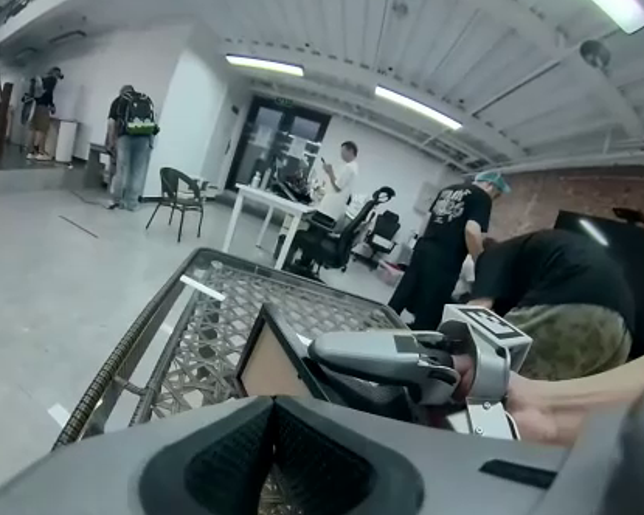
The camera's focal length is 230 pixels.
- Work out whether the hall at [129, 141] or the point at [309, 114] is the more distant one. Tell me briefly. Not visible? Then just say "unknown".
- The point at [309, 114] is the farther one.
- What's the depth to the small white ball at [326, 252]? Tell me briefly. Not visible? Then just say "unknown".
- unknown
